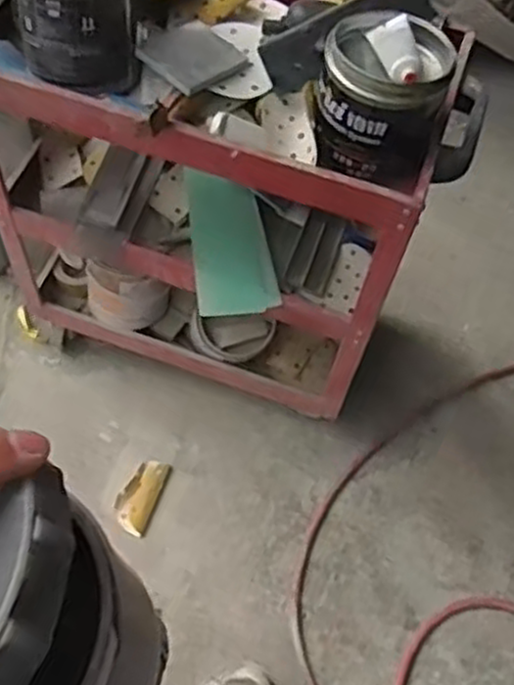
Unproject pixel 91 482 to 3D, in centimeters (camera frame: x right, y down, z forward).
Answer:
(-32.4, 27.4, 150.4)

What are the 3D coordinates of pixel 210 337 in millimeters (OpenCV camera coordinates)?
(-88, -11, 1427)

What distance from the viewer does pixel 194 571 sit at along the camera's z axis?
1.429 m

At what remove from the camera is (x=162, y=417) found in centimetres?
157.1

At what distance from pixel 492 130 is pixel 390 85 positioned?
3.887 ft

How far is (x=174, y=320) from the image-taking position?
5.038 ft

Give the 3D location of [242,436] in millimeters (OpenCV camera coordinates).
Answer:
(-30, 187, 1536)

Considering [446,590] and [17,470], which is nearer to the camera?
[17,470]

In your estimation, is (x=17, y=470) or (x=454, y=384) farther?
(x=454, y=384)

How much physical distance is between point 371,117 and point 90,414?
0.928 m

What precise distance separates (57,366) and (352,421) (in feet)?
2.059

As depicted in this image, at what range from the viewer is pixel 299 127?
999mm

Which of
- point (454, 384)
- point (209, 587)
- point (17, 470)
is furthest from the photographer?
point (454, 384)

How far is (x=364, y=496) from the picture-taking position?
4.916ft

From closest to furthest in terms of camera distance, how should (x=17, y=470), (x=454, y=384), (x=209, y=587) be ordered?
(x=17, y=470) → (x=209, y=587) → (x=454, y=384)

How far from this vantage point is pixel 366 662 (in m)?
1.363

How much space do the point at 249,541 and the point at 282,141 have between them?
2.575 ft

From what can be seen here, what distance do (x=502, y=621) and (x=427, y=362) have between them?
505 millimetres

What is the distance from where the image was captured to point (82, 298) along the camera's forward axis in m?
1.605

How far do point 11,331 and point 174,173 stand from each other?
1.957 feet

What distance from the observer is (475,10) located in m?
1.831

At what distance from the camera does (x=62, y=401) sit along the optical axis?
158.3 centimetres

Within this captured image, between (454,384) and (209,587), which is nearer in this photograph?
(209,587)
